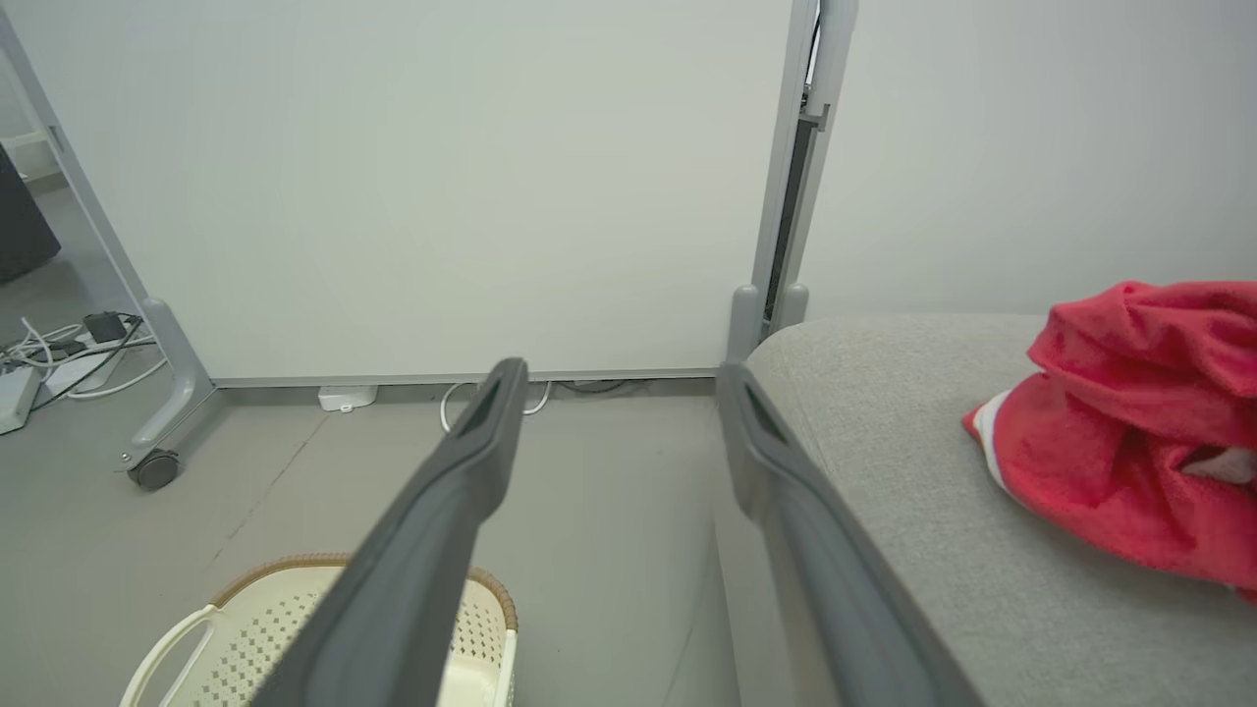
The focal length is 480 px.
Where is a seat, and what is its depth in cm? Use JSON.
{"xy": [884, 472], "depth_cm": 30.1}
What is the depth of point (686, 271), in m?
0.75
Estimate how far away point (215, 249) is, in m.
0.70
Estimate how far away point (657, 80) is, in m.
0.59
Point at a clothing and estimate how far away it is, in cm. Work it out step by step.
Pixel: (1130, 431)
Edges: (1110, 289), (1110, 552)
Size in pixels = 552 - 289 = 263 px
True size ≈ 12.2 cm
Depth = focal length * true size / size in pixels = 480 * 12.2 / 263 = 22.3 cm
